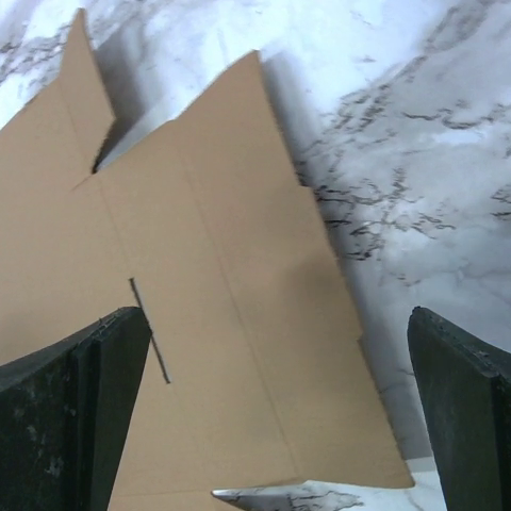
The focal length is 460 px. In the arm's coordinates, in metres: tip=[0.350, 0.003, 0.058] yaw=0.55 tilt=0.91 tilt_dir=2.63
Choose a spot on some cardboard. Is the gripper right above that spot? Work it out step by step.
Cardboard: at (21, 254)
Going straight down, the gripper lands at: (339, 293)
Offset right in the image ~ -0.233 m
Offset up in the image ~ 0.005 m
Image right, in the arm's axes = (cos(yaw), sin(yaw)) = (cos(0.55), sin(0.55)) = (0.853, 0.523)
Image up, in the arm's axes = (-sin(yaw), cos(yaw)) = (-0.523, 0.853)
Move = offset right * image right + offset up * image up = -0.233 * (0.853, 0.523) + 0.005 * (-0.523, 0.853) = (-0.201, -0.118) m
Goal = tip + move = (0.350, 0.003) + (-0.201, -0.118) = (0.149, -0.115) m
Length of the move = sqrt((-0.201)**2 + (-0.118)**2) = 0.233 m
Lined up (within 0.02 m)? 0.233 >= 0.02, so no
